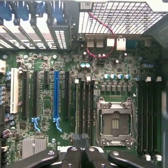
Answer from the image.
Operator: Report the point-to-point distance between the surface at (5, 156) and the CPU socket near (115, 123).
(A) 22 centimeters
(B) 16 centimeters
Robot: (A) 22 centimeters
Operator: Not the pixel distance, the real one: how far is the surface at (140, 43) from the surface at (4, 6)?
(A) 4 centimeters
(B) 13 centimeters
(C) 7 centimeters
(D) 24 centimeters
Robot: (D) 24 centimeters
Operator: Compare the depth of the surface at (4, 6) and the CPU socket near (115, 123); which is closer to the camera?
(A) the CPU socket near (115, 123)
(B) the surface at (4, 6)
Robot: (B) the surface at (4, 6)
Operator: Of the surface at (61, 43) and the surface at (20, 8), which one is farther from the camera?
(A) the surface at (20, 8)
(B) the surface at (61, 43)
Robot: (B) the surface at (61, 43)
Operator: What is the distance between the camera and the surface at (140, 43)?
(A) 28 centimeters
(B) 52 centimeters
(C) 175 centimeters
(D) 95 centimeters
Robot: (A) 28 centimeters
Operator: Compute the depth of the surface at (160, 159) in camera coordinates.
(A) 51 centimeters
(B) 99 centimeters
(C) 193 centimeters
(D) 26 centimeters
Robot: (D) 26 centimeters
